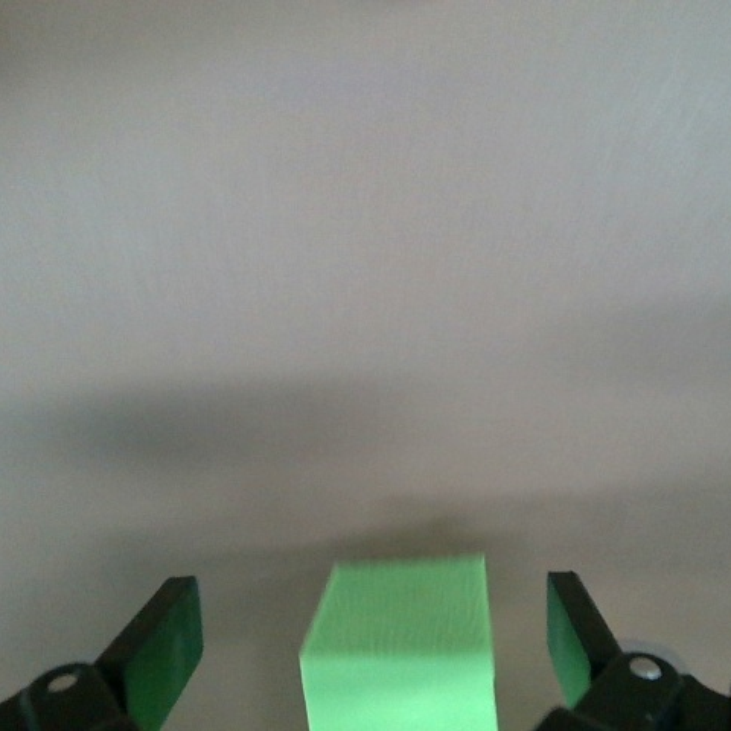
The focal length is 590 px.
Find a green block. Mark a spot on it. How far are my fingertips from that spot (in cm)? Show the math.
Where the fingertips would meet: at (376, 582), depth ~ 16.4 cm
Green block: at (396, 658), depth ~ 17.3 cm
Ahead = object depth - fingertip depth = 17.3 - 16.4 = 0.9 cm
Right of the fingertips ~ 0.5 cm
Down from the fingertips ~ 2.6 cm
Total distance = sqrt(ahead**2 + right**2 + down**2) = sqrt(0.9**2 + 0.5**2 + 2.6**2) = 2.8 cm
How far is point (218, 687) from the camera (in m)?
0.25
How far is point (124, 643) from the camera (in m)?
0.12
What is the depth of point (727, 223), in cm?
21.2
